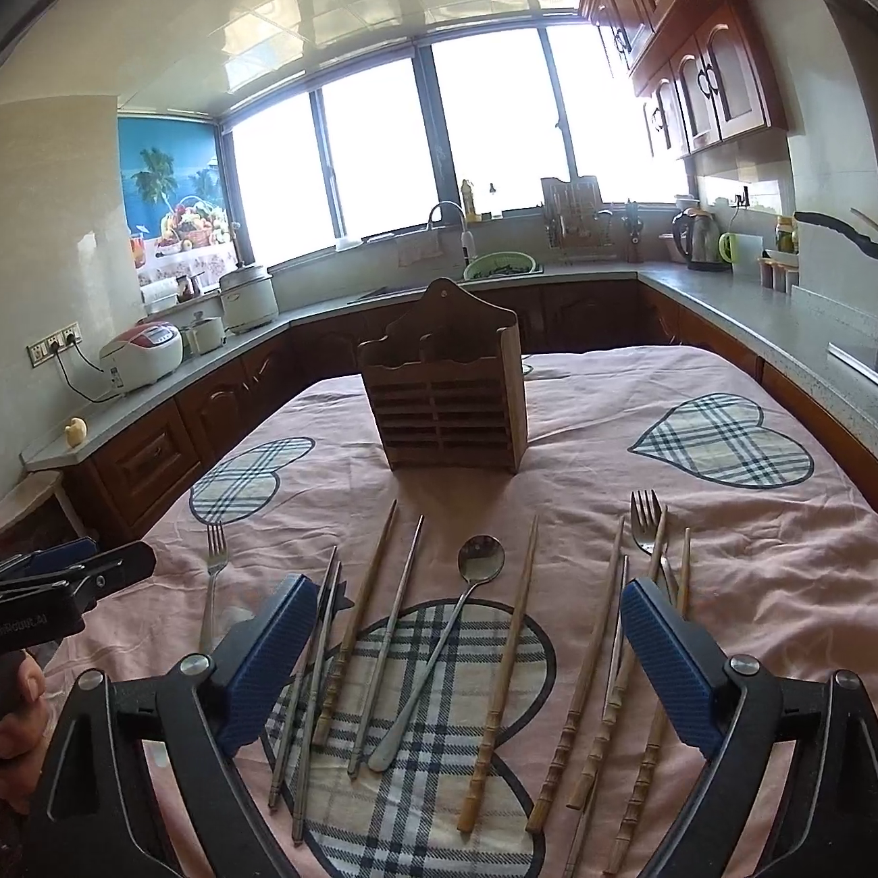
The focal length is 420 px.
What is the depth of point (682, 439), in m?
0.39
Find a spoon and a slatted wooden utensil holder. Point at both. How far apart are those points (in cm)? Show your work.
Spoon: at (482, 556), depth ≈ 28.5 cm
Slatted wooden utensil holder: at (444, 385), depth ≈ 37.6 cm
Difference in the image plane ≈ 13.9 cm
Depth difference = 37.6 − 28.5 = 9.1 cm
Total distance = √(difference in the image plane² + depth difference²) = √(13.9² + 9.1²) = 16.6 cm
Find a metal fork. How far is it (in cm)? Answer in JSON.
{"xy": [643, 507], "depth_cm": 31.5}
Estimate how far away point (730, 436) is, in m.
0.37
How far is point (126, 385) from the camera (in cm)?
108.8
